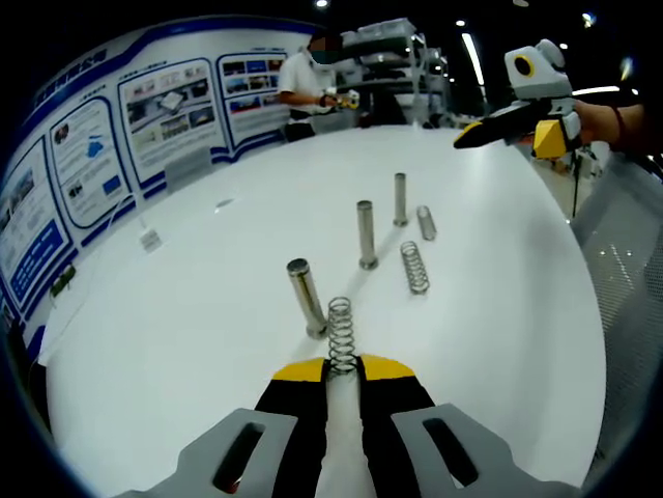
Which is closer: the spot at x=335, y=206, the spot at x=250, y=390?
The spot at x=250, y=390 is in front.
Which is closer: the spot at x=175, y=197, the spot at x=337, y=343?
The spot at x=337, y=343 is in front.
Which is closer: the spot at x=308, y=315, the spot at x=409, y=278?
The spot at x=308, y=315 is in front.
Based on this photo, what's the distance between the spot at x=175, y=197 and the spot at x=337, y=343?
Close to 0.827 m.
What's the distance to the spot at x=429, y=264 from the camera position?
That's 0.180 m.
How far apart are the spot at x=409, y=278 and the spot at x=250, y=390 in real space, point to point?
They're about 0.139 m apart.
